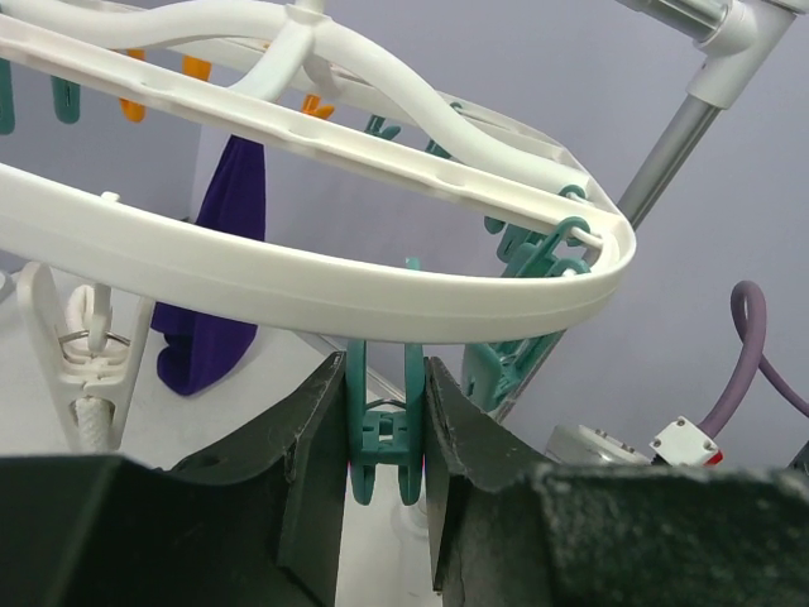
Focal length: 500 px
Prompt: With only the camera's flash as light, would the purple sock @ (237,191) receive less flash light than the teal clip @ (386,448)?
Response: yes

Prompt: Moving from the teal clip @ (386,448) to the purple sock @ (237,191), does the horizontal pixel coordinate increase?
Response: no

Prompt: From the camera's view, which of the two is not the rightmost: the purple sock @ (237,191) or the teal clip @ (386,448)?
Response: the purple sock

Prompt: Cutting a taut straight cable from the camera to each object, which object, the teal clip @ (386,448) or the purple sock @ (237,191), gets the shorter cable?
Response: the teal clip

